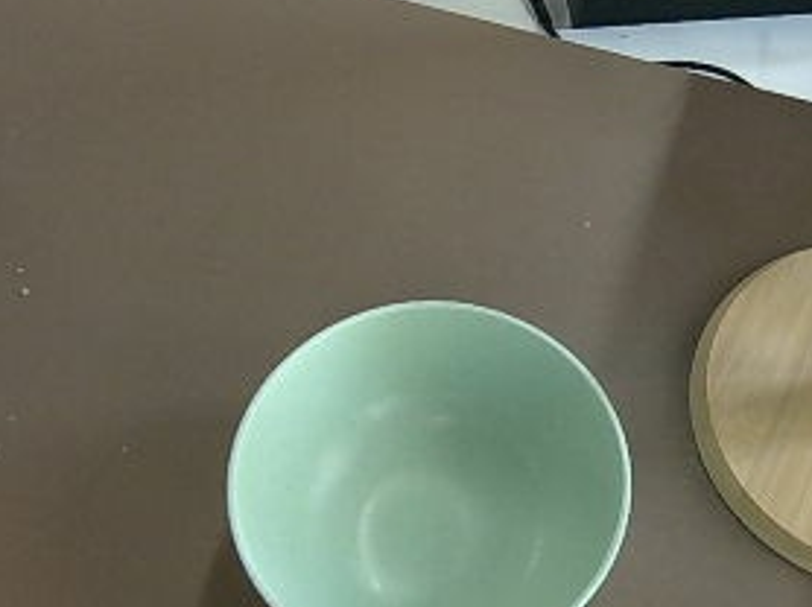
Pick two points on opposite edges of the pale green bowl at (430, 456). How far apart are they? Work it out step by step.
Actual size: about 13.3 cm
Edge pixels: (229, 488), (629, 488)
Apparent size = 629 - 229 = 400 px
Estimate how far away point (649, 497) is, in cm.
51.9
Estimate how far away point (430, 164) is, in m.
0.583
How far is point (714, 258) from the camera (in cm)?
57.5
